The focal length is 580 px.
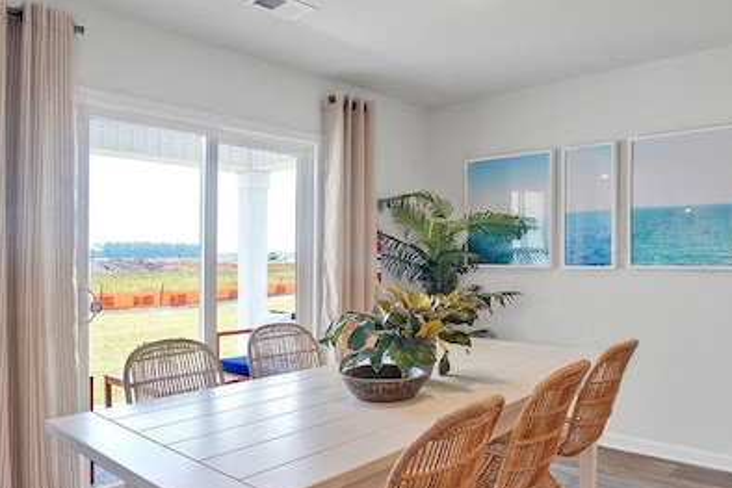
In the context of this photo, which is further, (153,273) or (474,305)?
(153,273)

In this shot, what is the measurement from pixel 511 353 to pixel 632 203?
144cm

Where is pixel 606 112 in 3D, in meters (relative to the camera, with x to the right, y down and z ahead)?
(1.55, -0.84, 3.65)

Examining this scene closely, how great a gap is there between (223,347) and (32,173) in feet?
4.60

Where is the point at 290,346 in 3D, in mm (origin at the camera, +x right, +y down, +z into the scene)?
(-350, 485, 2720)

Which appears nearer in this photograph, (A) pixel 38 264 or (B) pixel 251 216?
(A) pixel 38 264

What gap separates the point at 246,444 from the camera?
4.97 feet

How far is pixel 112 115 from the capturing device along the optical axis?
2947mm

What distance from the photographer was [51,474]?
255cm

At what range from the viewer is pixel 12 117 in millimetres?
2545

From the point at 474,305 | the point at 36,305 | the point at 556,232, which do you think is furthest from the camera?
the point at 556,232

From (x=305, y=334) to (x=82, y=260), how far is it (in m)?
1.11

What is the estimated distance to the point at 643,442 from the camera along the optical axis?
11.2 feet

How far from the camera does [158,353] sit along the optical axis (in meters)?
2.23

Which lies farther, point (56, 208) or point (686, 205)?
point (686, 205)

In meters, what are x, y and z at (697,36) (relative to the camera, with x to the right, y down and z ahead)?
(1.79, -1.12, 3.06)

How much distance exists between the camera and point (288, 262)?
151 inches

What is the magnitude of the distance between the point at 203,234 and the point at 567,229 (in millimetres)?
2314

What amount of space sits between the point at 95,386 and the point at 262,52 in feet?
6.68

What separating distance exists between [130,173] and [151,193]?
0.47ft

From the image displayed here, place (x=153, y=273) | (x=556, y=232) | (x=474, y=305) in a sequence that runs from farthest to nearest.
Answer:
1. (x=556, y=232)
2. (x=153, y=273)
3. (x=474, y=305)

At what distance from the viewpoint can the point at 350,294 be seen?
3.86 meters

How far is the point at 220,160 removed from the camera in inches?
135
